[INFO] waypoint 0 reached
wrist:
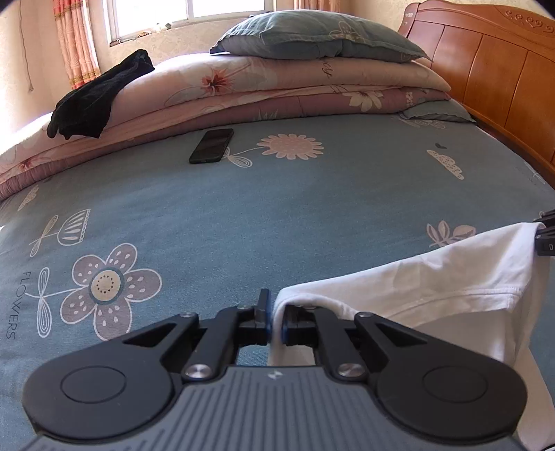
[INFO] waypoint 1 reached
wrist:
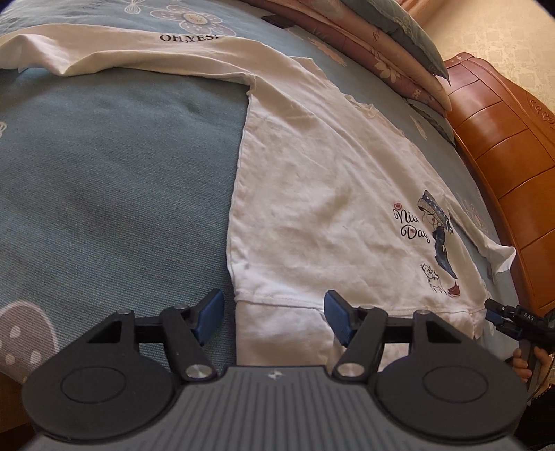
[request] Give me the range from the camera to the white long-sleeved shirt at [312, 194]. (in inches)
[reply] It's roughly 9.7 inches from the lens.
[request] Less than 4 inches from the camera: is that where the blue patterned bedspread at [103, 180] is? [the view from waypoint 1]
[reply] No
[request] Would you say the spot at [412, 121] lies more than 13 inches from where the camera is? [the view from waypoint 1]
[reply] Yes
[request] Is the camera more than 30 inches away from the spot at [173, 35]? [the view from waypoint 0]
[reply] Yes
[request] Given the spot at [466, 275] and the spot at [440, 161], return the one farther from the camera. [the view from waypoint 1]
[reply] The spot at [440, 161], it's more distant.
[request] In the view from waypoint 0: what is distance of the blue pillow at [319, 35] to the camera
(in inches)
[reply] Somewhere near 21.3 inches.
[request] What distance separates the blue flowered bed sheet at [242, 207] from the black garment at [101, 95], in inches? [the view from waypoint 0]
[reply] ~19.9 inches
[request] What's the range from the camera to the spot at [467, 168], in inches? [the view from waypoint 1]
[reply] The depth is 39.3 inches.
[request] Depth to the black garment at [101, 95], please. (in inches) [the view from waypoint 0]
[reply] Around 18.9 inches.
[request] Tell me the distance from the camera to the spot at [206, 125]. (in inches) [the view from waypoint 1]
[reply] The depth is 8.9 inches.
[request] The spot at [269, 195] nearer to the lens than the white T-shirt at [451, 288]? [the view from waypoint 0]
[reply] No
